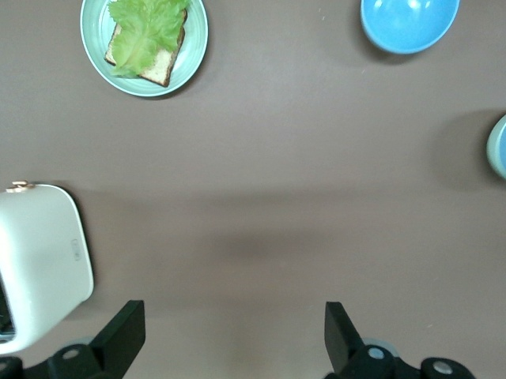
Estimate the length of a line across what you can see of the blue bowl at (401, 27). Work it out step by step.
Actual span ≈ 11.7 cm
Edges: (363, 26), (449, 26)
Span in the image = 449 − 363 = 86 px
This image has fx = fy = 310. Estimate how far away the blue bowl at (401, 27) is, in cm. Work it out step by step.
Depth = focal length × actual span / span in the image = 310 × 11.7 / 86 = 42.2 cm
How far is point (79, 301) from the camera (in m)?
0.544
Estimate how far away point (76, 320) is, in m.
0.612
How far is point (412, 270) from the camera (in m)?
0.561
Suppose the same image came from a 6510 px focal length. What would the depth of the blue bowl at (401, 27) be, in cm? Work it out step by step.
Depth = focal length × actual span / span in the image = 6510 × 11.7 / 86 = 885.7 cm
